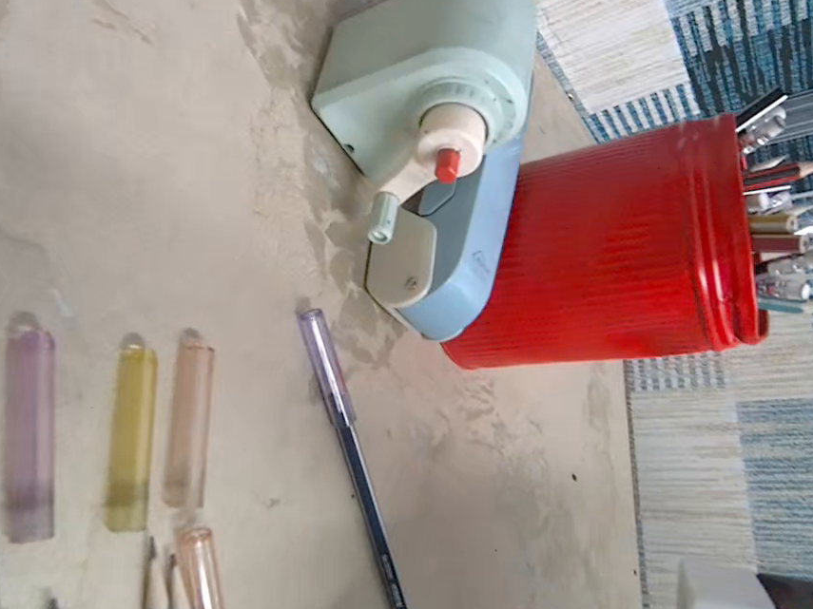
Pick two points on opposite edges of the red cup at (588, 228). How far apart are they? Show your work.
True size: about 9.7 cm
Opposite edges: (576, 151), (609, 359)
Size in pixels = sqrt((609 - 576)^2 + (359 - 151)^2) = 211 px
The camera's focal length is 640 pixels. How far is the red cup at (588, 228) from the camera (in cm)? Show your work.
Distance from the camera = focal length * true size / size in pixels = 640 * 9.7 / 211 = 29.4 cm
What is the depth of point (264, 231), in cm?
24.3
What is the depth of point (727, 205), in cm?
26.1
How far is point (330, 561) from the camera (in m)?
0.246
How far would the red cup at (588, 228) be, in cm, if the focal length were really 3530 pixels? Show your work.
Distance from the camera = focal length * true size / size in pixels = 3530 * 9.7 / 211 = 162.3 cm
